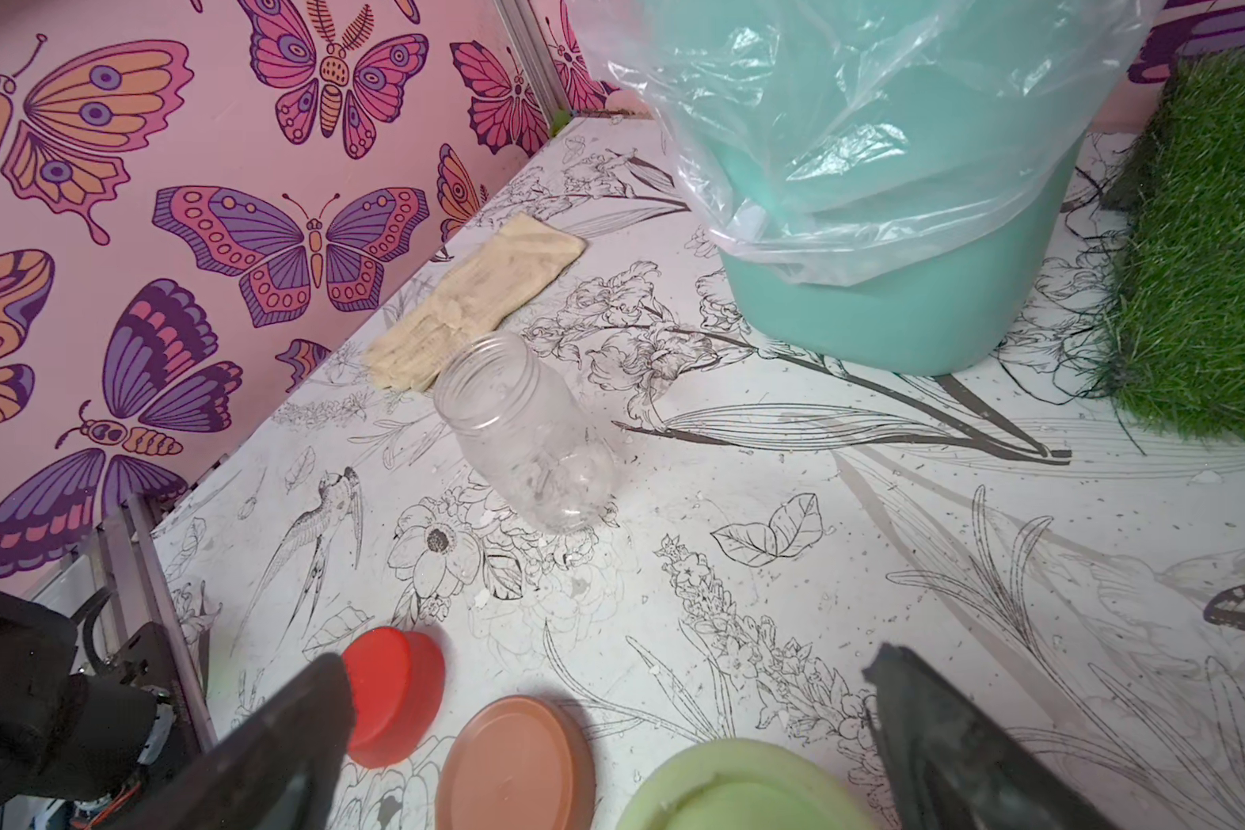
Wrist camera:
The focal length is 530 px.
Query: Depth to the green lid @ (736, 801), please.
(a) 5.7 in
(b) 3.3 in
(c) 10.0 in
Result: a
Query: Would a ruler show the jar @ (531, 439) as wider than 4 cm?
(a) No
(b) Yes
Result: b
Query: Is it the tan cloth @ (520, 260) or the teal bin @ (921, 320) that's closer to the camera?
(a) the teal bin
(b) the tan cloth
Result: a
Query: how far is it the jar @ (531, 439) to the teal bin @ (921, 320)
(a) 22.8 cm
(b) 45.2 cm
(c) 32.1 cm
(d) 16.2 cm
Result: a
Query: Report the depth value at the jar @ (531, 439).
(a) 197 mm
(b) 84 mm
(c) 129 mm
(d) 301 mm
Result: d
